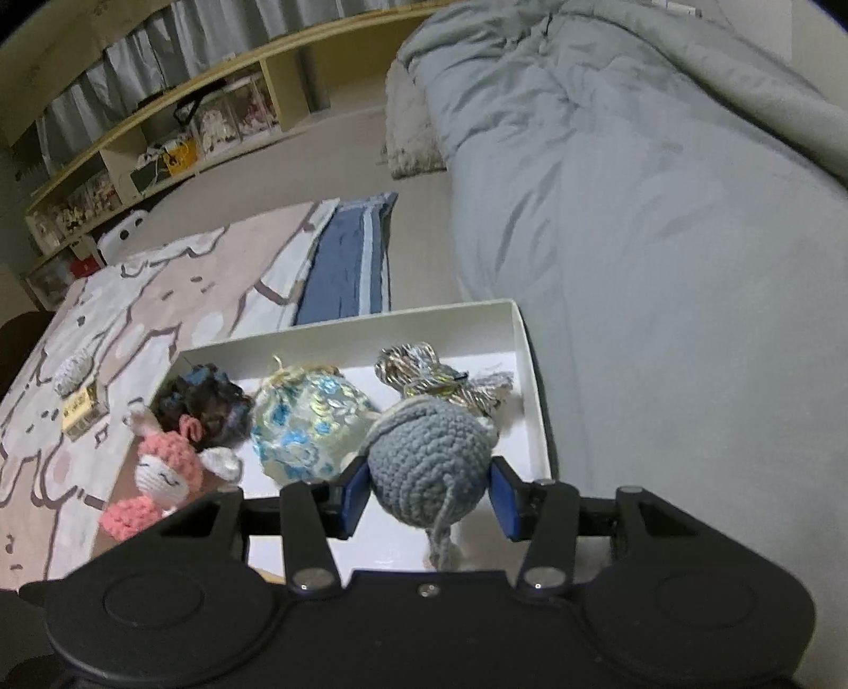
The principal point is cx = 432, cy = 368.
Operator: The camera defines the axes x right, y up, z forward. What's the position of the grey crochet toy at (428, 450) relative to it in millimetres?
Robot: (-1, -25, 117)
